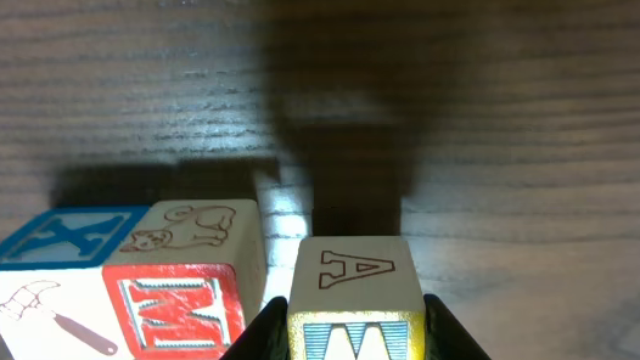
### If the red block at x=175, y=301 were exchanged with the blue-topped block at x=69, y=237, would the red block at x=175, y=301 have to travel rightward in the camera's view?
no

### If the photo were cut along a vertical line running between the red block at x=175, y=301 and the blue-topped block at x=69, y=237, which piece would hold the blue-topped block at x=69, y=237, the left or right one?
left

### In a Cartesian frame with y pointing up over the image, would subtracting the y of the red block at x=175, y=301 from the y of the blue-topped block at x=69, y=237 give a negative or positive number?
positive

